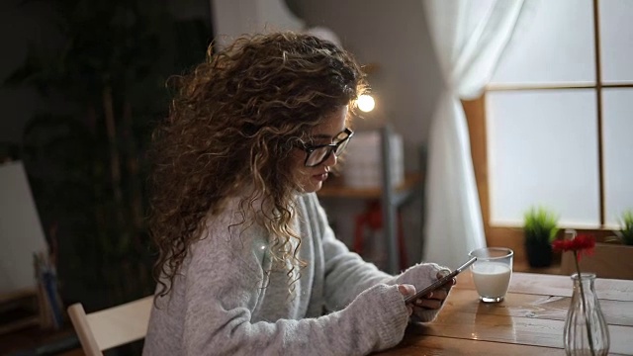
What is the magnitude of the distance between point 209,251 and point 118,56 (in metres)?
1.90

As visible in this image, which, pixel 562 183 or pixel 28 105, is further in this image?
pixel 28 105

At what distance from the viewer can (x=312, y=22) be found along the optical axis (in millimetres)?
3125

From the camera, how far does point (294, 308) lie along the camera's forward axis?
1.72 m

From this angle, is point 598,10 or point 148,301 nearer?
point 148,301

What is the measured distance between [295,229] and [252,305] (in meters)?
0.23

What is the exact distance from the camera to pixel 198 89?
1.71 metres

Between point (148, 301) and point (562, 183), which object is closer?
point (148, 301)

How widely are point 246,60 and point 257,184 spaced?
0.81 ft

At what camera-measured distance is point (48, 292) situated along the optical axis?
3006 mm

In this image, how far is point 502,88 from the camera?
2.81 meters

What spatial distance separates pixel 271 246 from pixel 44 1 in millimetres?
2192

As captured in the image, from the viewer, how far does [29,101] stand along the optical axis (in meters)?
3.38

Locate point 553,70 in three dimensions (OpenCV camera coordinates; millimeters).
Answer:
(759, -344, 2721)

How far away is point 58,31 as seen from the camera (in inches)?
134

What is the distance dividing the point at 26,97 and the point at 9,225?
0.58 meters

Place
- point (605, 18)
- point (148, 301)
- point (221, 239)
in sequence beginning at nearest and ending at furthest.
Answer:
point (221, 239)
point (148, 301)
point (605, 18)

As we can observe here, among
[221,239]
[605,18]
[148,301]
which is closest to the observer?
[221,239]

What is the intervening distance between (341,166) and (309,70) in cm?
139

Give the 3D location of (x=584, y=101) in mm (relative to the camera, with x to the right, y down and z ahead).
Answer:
(845, -242, 2684)

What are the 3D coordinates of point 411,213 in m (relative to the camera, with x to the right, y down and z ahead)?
(0.34, 0.13, 3.06)

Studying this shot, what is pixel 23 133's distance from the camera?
131 inches

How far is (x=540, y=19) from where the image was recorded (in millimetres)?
2688
